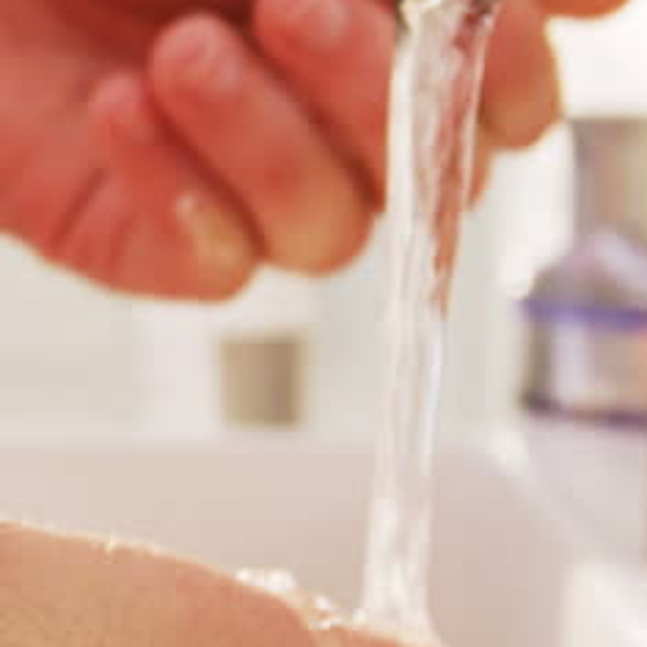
the purple bottle observed depth ... 89.0 centimetres.
